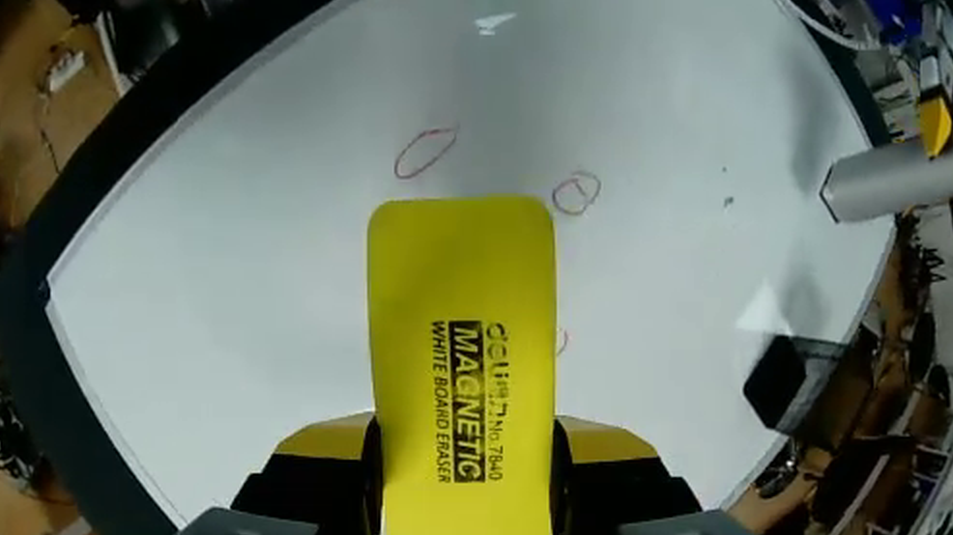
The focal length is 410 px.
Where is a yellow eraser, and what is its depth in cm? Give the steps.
Location: (462, 269)
Edge pixels: (373, 383), (553, 378)
Size in pixels = √((553 − 373)² + (383 − 378)²) = 180 px
Physical size ≈ 4.3 cm
Distance = focal length × physical size / size in pixels = 410 × 4.3 / 180 = 9.8 cm
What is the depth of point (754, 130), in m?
0.31
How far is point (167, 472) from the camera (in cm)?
23.6
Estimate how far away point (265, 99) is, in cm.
26.9
